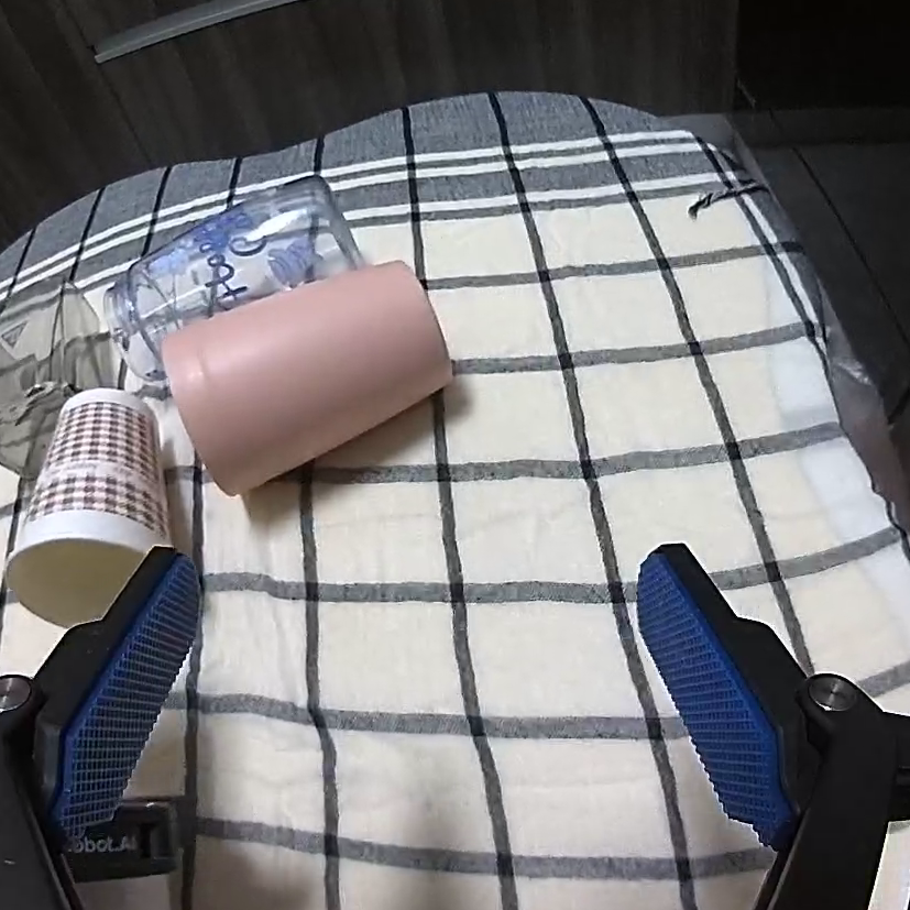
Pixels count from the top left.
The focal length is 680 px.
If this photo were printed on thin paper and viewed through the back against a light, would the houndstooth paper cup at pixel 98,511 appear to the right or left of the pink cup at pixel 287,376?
Right.
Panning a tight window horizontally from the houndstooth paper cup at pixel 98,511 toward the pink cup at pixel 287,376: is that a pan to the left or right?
Right.
